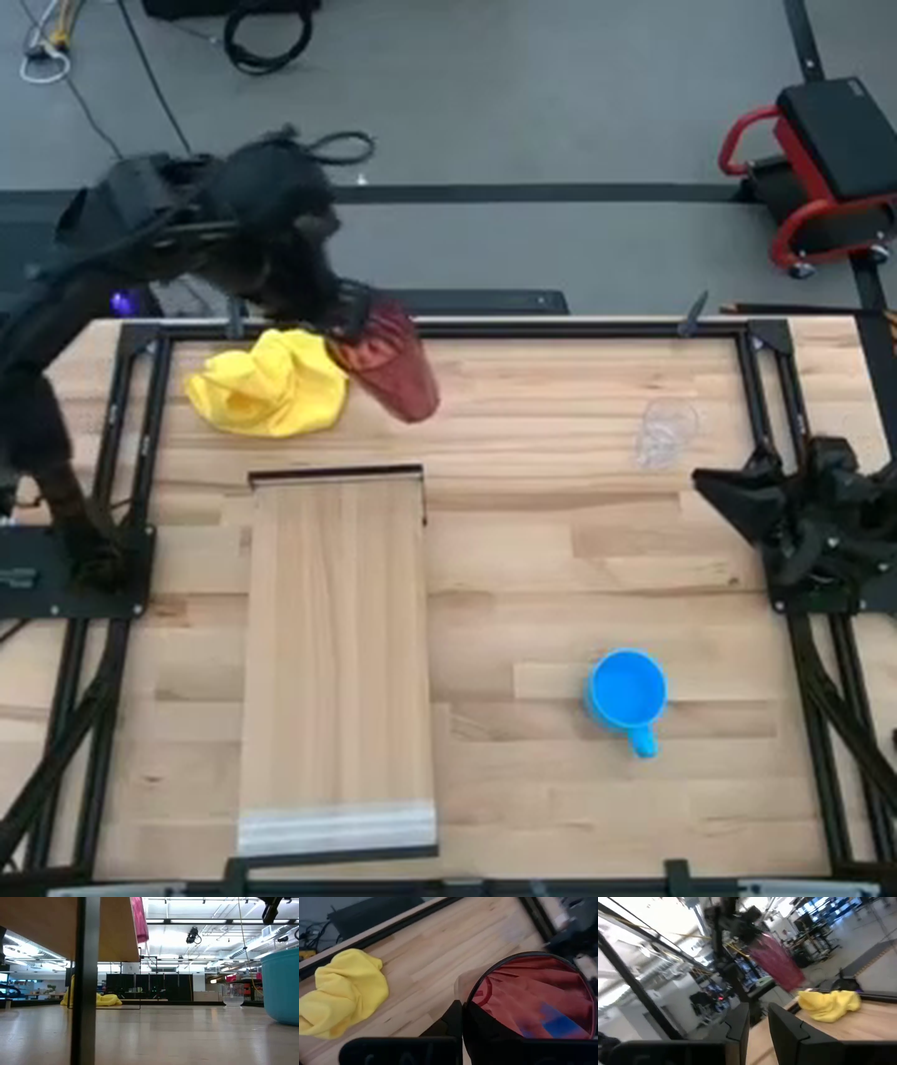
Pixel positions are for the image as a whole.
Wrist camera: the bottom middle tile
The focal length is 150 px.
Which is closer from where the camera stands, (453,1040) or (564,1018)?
(453,1040)

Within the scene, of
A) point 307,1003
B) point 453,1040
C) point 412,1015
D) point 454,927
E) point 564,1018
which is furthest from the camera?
point 454,927

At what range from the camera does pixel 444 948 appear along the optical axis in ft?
1.58

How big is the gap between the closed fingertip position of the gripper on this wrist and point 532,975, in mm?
69

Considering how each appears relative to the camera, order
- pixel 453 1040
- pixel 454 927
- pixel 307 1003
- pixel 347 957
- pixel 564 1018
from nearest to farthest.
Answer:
1. pixel 453 1040
2. pixel 564 1018
3. pixel 307 1003
4. pixel 347 957
5. pixel 454 927

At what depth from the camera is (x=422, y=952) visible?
1.505 feet

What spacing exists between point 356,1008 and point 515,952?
541mm

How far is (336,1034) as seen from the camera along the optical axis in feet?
1.03

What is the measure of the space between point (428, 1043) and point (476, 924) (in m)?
0.54

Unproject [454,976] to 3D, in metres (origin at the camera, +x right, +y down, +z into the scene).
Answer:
(0.016, -0.020, 0.481)

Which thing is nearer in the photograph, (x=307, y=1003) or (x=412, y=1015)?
(x=307, y=1003)

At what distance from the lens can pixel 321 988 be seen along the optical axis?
1.053 feet

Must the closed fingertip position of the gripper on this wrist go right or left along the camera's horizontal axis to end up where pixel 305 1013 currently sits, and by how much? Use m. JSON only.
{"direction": "left", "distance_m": 0.276}

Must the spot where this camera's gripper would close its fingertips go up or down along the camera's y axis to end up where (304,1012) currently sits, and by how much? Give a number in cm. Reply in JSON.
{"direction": "down", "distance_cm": 3.7}

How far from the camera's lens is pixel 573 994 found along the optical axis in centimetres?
12.1

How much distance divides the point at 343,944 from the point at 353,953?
7.3 centimetres

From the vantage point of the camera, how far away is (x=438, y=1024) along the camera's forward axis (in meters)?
0.07

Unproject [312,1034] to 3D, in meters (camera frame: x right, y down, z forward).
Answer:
(-0.248, 0.094, 0.271)

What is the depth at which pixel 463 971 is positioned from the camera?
49.2cm

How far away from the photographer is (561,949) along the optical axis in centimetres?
56.5

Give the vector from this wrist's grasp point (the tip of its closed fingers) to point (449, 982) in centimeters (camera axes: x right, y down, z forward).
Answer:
(-1.0, -1.8, 36.4)

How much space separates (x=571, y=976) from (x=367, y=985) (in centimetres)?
40.7

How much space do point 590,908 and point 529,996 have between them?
0.62 metres

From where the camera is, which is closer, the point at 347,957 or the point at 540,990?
the point at 540,990

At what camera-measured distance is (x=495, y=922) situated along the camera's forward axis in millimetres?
549

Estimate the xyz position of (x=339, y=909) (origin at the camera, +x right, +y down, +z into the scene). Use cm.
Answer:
(-31.1, -20.9, 42.4)

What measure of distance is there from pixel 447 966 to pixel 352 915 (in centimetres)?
30.9
